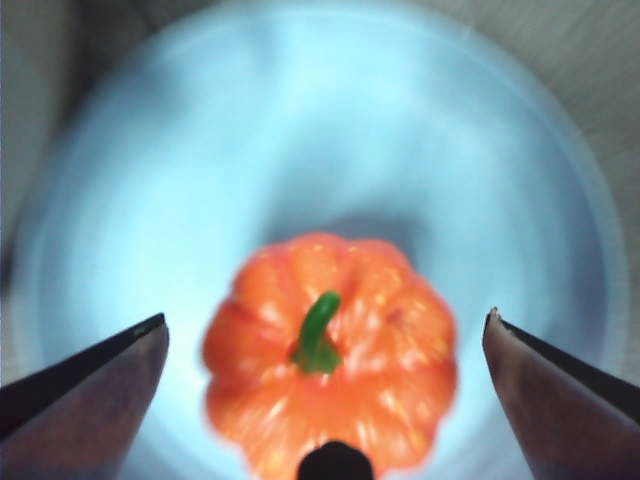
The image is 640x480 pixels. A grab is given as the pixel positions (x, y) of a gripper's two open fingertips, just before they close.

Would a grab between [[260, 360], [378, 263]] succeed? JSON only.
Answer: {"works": true}

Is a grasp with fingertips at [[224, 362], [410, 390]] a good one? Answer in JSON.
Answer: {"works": false, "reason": "slips"}

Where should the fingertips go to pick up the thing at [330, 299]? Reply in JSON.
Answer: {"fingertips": [[260, 315], [379, 332]]}

